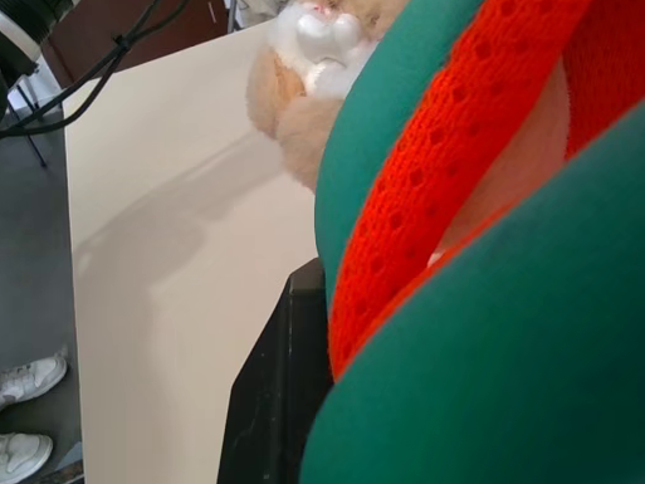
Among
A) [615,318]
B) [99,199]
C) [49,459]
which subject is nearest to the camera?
[615,318]

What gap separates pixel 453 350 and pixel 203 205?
1.234 ft

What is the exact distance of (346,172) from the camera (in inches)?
2.59

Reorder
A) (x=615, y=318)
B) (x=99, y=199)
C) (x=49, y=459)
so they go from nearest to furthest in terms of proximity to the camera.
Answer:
1. (x=615, y=318)
2. (x=99, y=199)
3. (x=49, y=459)

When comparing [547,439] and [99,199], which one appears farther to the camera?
[99,199]

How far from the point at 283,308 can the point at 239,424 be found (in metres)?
0.018

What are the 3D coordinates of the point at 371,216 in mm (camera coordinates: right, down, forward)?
(6, -3, 59)

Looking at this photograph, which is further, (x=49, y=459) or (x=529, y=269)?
(x=49, y=459)

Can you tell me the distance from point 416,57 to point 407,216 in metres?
0.020

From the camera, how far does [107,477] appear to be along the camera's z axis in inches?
10.51

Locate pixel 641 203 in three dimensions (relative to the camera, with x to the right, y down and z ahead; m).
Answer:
(0.030, -0.004, 0.046)

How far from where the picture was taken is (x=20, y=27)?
0.286 metres

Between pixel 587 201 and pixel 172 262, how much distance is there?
1.153 ft

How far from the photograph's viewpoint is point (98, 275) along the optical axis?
374mm

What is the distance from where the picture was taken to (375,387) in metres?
0.055

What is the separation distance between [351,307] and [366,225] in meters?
0.010

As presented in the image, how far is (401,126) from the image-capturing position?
0.059 meters

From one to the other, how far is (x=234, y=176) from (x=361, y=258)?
381 millimetres

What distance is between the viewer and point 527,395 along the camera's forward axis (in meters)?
0.052

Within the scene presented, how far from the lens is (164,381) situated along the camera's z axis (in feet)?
0.989

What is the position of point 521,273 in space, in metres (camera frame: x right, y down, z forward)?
(0.020, 0.003, 0.051)

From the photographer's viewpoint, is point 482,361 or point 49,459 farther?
point 49,459

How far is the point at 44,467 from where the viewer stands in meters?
0.926
